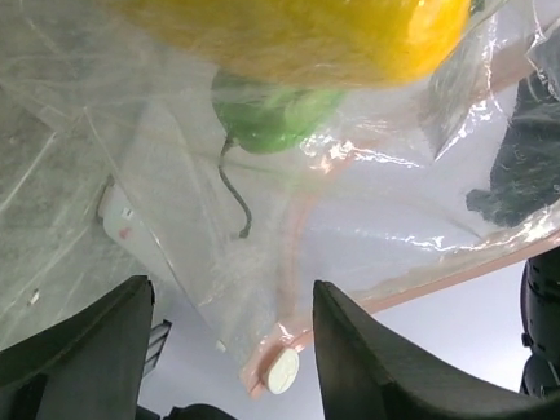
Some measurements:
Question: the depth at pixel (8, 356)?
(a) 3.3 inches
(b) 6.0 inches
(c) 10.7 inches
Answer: (a) 3.3 inches

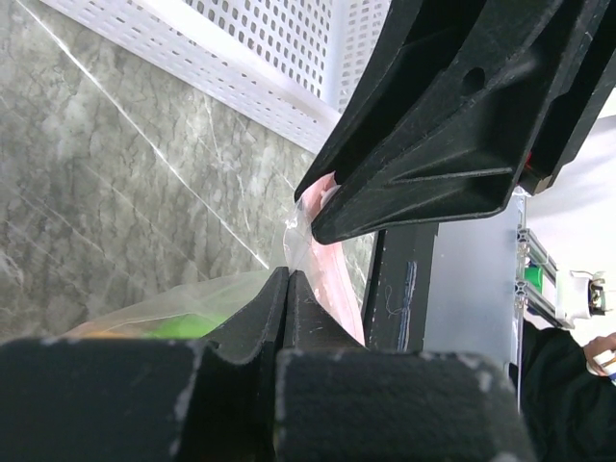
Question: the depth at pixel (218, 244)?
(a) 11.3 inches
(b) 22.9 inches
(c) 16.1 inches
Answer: (a) 11.3 inches

